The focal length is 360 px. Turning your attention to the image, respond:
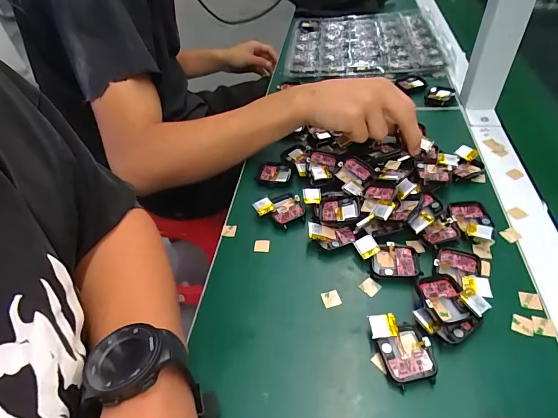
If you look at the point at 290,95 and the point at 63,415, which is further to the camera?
the point at 290,95

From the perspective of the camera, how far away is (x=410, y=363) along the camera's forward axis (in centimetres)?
27.2

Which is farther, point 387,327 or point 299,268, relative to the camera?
point 299,268

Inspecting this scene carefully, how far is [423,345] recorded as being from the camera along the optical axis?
27.9 cm

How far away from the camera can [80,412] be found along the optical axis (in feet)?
0.639

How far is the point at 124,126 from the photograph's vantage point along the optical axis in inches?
18.93

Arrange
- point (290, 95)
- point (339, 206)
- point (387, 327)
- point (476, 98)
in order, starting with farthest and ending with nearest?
point (476, 98), point (290, 95), point (339, 206), point (387, 327)

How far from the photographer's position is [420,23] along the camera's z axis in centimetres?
71.5

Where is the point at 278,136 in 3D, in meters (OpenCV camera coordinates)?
(-0.001, -0.093, 0.454)

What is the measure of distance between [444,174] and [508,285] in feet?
0.441

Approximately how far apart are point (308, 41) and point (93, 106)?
0.446 metres

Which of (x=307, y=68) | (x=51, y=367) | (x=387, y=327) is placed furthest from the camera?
(x=307, y=68)

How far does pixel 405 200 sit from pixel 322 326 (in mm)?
159

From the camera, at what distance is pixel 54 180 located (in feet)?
0.773

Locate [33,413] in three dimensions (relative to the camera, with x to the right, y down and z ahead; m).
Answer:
(-0.119, 0.099, 0.174)

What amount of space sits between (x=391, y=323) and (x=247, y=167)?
26.1 centimetres

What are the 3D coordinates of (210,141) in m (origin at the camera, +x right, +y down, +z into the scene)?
(-0.090, -0.089, 0.470)

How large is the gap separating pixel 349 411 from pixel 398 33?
0.695 metres

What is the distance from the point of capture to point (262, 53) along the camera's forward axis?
87.8 cm

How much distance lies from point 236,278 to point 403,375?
167 millimetres

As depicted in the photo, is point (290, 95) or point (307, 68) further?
point (307, 68)

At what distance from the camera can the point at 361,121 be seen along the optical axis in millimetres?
406

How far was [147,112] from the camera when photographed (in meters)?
0.471
